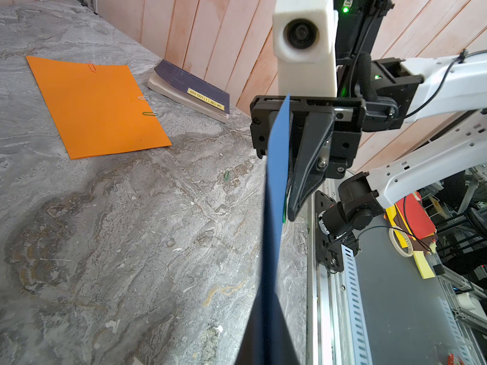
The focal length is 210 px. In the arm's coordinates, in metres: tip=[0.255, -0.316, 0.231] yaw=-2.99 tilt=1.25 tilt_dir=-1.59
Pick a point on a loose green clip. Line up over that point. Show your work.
Loose green clip: at (226, 175)
Where the gripper would land: (178, 352)
Offset right in the picture ≈ 0.019 m
Offset up in the picture ≈ 0.276 m
Picture right, in the arm's axes = (cos(yaw), sin(yaw)) = (cos(-2.99), sin(-2.99)) = (-0.989, -0.151)
Picture up, in the arm's axes = (-sin(yaw), cos(yaw)) = (0.151, -0.989)
Move = offset right × picture right + offset up × picture up = 0.019 × (-0.989, -0.151) + 0.276 × (0.151, -0.989) = (0.023, -0.276) m
New position = tip + move = (0.255, -0.316) + (0.023, -0.276) = (0.278, -0.592) m
Distance to move = √(0.023² + (-0.276)²) = 0.277 m
Lined up already (within 0.02 m)? 0.277 ≥ 0.02, so no
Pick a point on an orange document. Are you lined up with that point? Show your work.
Orange document: at (96, 104)
Where the gripper would land: (178, 352)
Offset right in the picture ≈ -0.229 m
Offset up in the picture ≈ 0.313 m
Picture right, in the arm's axes = (cos(yaw), sin(yaw)) = (cos(-2.99), sin(-2.99)) = (-0.989, -0.151)
Picture up, in the arm's axes = (-sin(yaw), cos(yaw)) = (0.151, -0.989)
Move = offset right × picture right + offset up × picture up = -0.229 × (-0.989, -0.151) + 0.313 × (0.151, -0.989) = (0.274, -0.275) m
New position = tip + move = (0.255, -0.316) + (0.274, -0.275) = (0.529, -0.591) m
Distance to move = √(0.274² + (-0.275)²) = 0.388 m
Lined up (within 0.02 m)? 0.388 ≥ 0.02, so no
